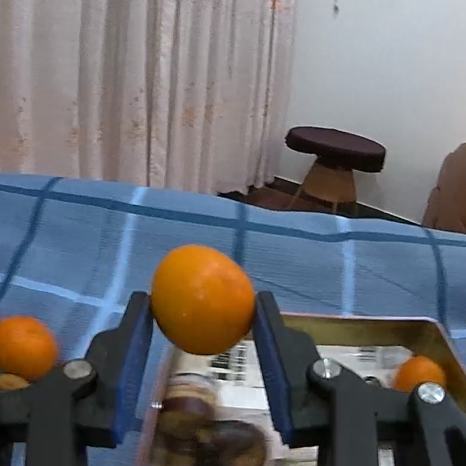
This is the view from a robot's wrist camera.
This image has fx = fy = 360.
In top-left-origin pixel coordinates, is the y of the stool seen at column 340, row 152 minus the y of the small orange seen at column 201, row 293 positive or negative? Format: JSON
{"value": "negative"}
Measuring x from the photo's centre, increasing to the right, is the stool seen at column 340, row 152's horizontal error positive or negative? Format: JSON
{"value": "positive"}
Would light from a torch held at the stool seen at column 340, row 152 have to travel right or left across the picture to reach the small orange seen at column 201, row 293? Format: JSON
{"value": "left"}
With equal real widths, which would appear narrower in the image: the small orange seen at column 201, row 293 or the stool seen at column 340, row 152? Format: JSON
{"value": "the stool"}
